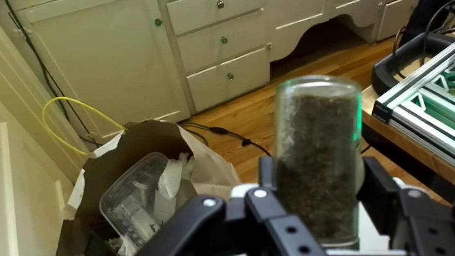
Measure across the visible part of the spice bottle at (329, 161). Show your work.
Actual span ~ 4.0 cm
Endpoints: (275, 163), (361, 161)
Span in pixels = sqrt((361 - 275)**2 + (163 - 161)**2) = 86 px
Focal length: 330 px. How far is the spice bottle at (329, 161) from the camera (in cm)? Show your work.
Distance from the camera = focal length * actual span / span in pixels = 330 * 4.0 / 86 = 15.3 cm
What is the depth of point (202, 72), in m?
1.693
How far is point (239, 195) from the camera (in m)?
0.143
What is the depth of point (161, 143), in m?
0.620
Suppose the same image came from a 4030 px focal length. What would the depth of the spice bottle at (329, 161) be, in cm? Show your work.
Distance from the camera = focal length * actual span / span in pixels = 4030 * 4.0 / 86 = 187.4 cm
